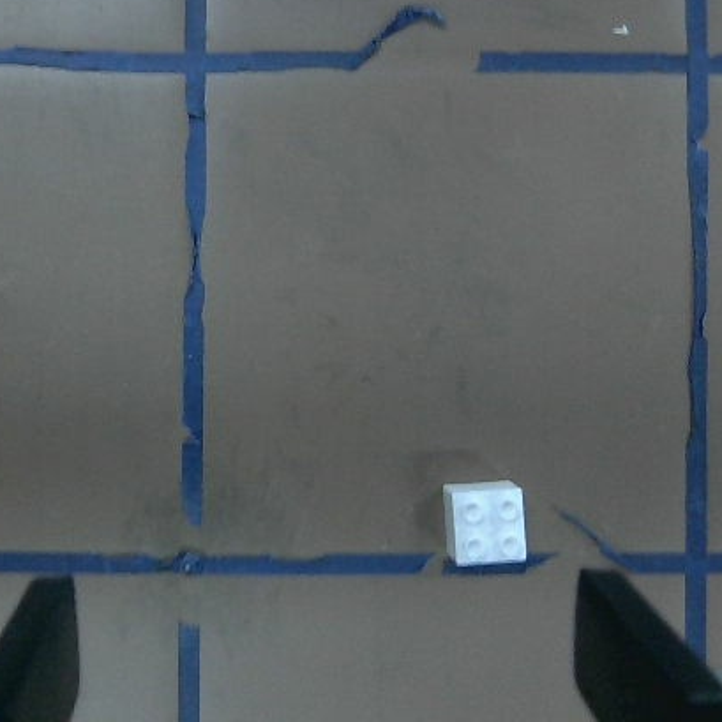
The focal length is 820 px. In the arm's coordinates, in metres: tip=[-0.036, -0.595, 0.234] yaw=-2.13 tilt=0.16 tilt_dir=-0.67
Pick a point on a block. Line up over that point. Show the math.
Block: at (482, 511)
Going straight down, the gripper lands at: (280, 442)
Error right in the picture ≈ 0.089 m
Error up in the picture ≈ -0.029 m
Picture right, in the arm's axes = (cos(yaw), sin(yaw)) = (cos(-2.13), sin(-2.13)) = (-0.531, -0.848)
Picture up, in the arm's axes = (-sin(yaw), cos(yaw)) = (0.848, -0.531)
Move = error right · picture right + error up · picture up = 0.089 · (-0.531, -0.848) + (-0.029) · (0.848, -0.531) = (-0.072, -0.060) m
Target = tip + move = (-0.036, -0.595) + (-0.072, -0.060) = (-0.108, -0.655) m
Length of the move = √((-0.072)² + (-0.060)²) = 0.094 m
Lined up before the move (within 0.02 m)? 0.094 ≥ 0.02, so no
